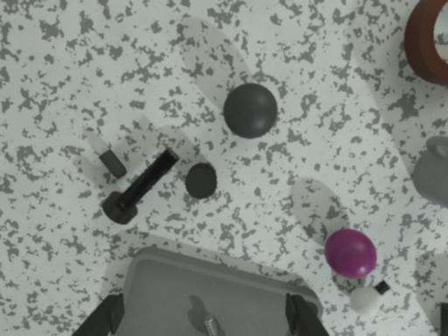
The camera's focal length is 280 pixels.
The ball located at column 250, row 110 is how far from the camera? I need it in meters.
0.266 meters.
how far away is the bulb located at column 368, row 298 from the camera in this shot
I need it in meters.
0.348 meters.
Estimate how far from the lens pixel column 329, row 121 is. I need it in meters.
0.327 meters.
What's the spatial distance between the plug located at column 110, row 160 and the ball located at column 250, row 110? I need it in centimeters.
16.5 centimeters.
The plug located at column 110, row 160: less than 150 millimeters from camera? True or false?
False.
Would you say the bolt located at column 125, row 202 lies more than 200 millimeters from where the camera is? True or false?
True.
